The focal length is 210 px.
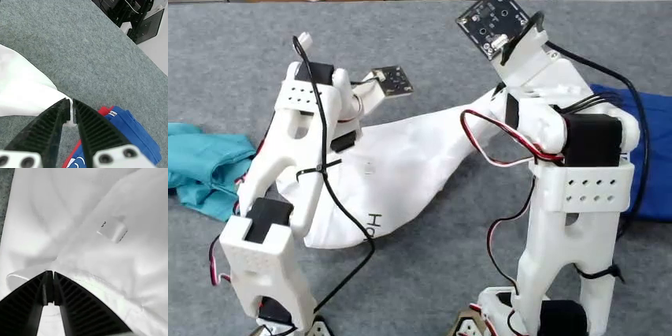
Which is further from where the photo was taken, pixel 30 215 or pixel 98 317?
pixel 30 215

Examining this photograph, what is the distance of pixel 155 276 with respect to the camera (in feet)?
0.557

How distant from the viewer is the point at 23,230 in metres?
0.168

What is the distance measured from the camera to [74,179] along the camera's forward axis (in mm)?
156

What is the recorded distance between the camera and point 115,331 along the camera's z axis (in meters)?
0.087

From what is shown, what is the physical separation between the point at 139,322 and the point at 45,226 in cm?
10.3

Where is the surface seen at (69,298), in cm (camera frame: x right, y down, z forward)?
(-0.7, 2.3, 10.8)

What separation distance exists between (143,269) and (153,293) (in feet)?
0.065

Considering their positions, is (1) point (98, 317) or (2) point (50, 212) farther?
(2) point (50, 212)

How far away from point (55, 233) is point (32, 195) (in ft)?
0.112

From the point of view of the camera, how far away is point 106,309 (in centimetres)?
9.8

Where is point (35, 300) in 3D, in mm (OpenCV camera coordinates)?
(-24, 24, 104)

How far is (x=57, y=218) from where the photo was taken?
16.6cm

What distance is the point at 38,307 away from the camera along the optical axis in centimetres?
11.0

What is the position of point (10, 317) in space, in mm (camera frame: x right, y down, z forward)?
(-31, 28, 89)

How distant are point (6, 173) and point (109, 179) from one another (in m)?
0.077

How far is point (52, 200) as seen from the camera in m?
0.162

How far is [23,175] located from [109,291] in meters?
0.109

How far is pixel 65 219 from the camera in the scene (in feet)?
0.547

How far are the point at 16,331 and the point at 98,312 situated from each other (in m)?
0.036

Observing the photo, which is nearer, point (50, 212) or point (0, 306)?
point (0, 306)
